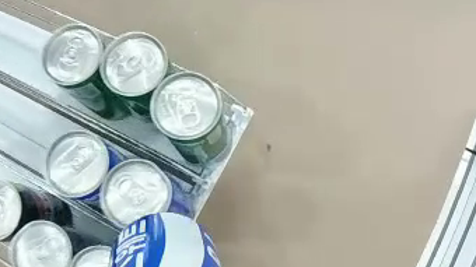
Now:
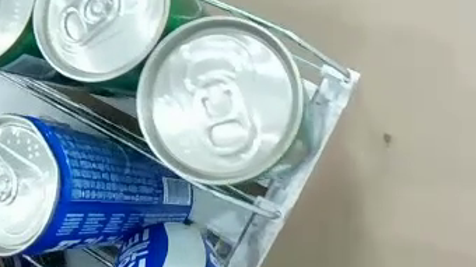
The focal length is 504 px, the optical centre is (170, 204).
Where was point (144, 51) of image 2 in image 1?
[153, 85]
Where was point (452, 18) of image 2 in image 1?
[311, 79]
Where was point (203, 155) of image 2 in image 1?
[179, 129]
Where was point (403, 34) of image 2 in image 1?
[281, 88]
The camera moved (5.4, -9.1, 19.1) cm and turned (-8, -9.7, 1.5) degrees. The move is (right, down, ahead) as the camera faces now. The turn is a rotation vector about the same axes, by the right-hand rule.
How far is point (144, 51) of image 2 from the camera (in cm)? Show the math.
In image 1: (153, 85)
Lens distortion: too large to triangulate
Estimated depth ≈ 15.9 cm
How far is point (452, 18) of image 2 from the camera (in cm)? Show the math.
In image 1: (311, 79)
Lens distortion: too large to triangulate
Estimated depth ≈ 24.6 cm
